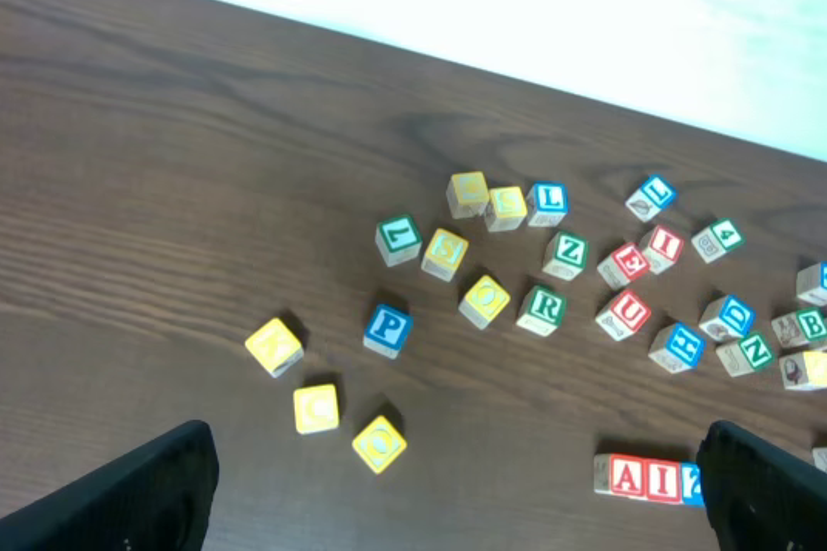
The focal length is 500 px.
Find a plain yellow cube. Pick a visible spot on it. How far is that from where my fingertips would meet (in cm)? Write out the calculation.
Where the fingertips would meet: at (449, 451), depth ≈ 9.5 cm
Plain yellow cube: at (380, 443), depth ≈ 36.2 cm
Ahead = object depth - fingertip depth = 36.2 - 9.5 = 26.7 cm
Right of the fingertips ≈ -5.3 cm
Down from the fingertips ≈ 8.9 cm
Straight-line distance = √(ahead² + right² + down²) = √(26.7² + (-5.3)² + 8.9²) = 28.6 cm
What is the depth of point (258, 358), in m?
0.368
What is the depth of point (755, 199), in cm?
55.6
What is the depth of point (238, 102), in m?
0.478
